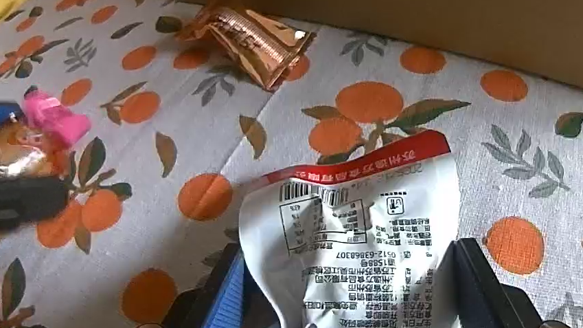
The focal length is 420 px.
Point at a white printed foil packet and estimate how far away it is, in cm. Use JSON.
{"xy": [347, 245], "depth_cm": 10.5}
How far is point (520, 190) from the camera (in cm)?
13.9
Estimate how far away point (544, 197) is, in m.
0.14
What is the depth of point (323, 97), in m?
0.17
